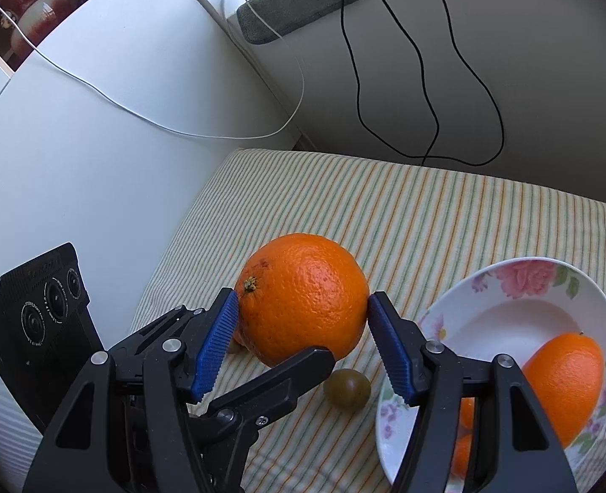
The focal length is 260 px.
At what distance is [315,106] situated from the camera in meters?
0.389

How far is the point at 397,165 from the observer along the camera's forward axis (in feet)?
0.730

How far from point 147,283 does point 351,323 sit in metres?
0.366

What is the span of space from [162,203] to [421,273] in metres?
0.352

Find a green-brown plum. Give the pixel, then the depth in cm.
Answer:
[347,387], 14.8 cm

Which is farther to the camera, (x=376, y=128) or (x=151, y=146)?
(x=376, y=128)

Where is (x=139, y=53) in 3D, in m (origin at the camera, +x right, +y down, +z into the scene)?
(-0.232, -0.266, 0.235)

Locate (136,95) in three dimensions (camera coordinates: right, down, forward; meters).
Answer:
(-0.233, -0.205, 0.260)

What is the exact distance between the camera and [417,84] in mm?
253

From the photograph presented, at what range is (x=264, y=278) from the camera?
0.110 metres

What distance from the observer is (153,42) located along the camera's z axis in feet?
0.794

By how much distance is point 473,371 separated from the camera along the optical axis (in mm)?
65

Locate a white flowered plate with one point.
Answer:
(522,275)

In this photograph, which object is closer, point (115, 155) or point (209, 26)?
point (115, 155)

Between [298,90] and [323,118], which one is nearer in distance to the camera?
[298,90]

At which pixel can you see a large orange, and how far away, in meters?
(305, 296), 0.103 meters

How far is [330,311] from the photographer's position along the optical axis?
103 millimetres

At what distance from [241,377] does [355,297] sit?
0.152 metres

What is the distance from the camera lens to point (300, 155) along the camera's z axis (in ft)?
0.966

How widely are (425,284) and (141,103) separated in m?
0.398
